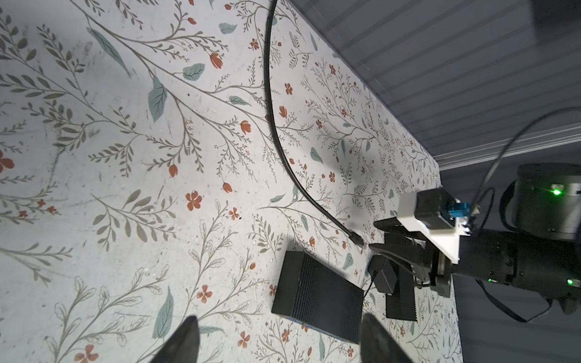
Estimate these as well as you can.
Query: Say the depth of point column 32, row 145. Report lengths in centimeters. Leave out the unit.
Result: 16.0
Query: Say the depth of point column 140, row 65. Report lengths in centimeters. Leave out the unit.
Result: 22.1
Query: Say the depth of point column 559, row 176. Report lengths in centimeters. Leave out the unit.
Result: 25.7
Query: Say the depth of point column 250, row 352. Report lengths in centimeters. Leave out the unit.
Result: 25.1
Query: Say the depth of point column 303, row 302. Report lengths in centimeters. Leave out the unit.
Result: 27.8
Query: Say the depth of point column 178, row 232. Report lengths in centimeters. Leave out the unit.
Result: 22.0
